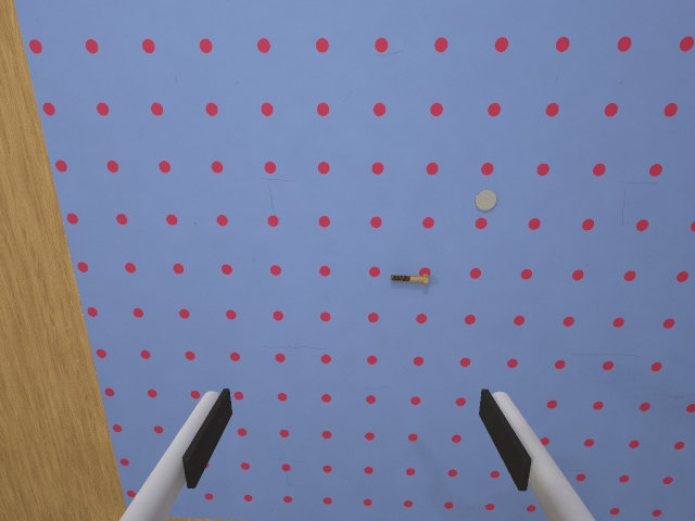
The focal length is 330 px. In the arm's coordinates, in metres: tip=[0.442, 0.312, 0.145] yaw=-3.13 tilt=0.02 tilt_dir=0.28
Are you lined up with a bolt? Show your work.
Bolt: pixel (412, 278)
Where the gripper would land: (357, 254)
Offset right in the image ≈ 0.053 m
Offset up in the image ≈ -0.023 m
Image right, in the arm's axes = (cos(yaw), sin(yaw)) = (cos(-3.13), sin(-3.13)) = (-1.000, -0.012)
Image up, in the arm's axes = (-sin(yaw), cos(yaw)) = (0.012, -1.000)
Move = offset right * image right + offset up * image up = 0.053 * (-1.000, -0.012) + (-0.023) * (0.012, -1.000) = (-0.053, 0.022) m
Target = tip + move = (0.442, 0.312) + (-0.053, 0.022) = (0.389, 0.334) m
Distance to move = sqrt((-0.053)^2 + 0.022^2) = 0.057 m
Lined up (within 0.02 m)? 0.057 >= 0.02, so no
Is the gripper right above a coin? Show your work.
Coin: pixel (485, 200)
Where the gripper would land: (357, 254)
Offset right in the image ≈ 0.119 m
Offset up in the image ≈ 0.052 m
Image right, in the arm's axes = (cos(yaw), sin(yaw)) = (cos(-3.13), sin(-3.13)) = (-1.000, -0.012)
Image up, in the arm's axes = (-sin(yaw), cos(yaw)) = (0.012, -1.000)
Move = offset right * image right + offset up * image up = 0.119 * (-1.000, -0.012) + 0.052 * (0.012, -1.000) = (-0.118, -0.053) m
Target = tip + move = (0.442, 0.312) + (-0.118, -0.053) = (0.324, 0.259) m
Distance to move = sqrt((-0.118)^2 + (-0.053)^2) = 0.129 m
Lined up (within 0.02 m)? 0.129 >= 0.02, so no
